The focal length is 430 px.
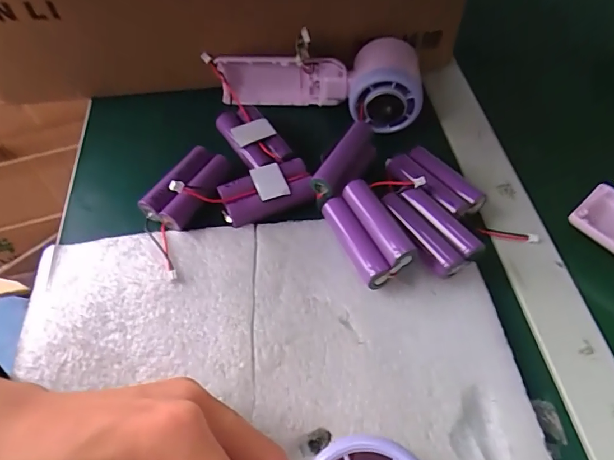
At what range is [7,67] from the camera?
1.110ft

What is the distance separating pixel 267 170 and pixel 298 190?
2.9 centimetres

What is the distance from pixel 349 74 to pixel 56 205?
0.500 metres

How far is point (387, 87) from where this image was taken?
0.325 metres

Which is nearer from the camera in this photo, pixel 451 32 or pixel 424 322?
pixel 424 322

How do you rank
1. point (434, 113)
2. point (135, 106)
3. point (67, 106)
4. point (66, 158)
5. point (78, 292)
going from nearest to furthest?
1. point (78, 292)
2. point (135, 106)
3. point (434, 113)
4. point (66, 158)
5. point (67, 106)

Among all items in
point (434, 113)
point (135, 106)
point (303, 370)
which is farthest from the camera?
point (434, 113)

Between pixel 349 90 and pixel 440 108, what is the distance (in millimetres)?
94

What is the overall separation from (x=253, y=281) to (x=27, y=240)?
0.584m

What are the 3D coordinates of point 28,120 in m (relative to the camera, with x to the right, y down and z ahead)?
(-0.493, -0.195, 0.765)

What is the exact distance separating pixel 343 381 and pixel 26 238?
63.9 centimetres

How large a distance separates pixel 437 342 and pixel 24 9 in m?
0.353

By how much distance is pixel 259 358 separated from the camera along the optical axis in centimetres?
24.2

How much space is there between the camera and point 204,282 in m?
0.268

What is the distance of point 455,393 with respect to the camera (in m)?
0.234

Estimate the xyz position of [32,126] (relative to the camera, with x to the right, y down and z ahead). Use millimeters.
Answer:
(-487, -183, 766)

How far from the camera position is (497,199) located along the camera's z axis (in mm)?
317

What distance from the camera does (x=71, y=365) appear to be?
242mm

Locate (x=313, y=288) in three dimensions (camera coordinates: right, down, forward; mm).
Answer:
(4, 36, 268)

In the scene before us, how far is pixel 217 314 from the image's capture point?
256mm

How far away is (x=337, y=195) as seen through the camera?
28.9 cm

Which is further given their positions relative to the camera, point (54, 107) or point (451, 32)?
point (54, 107)

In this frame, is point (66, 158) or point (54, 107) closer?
point (66, 158)
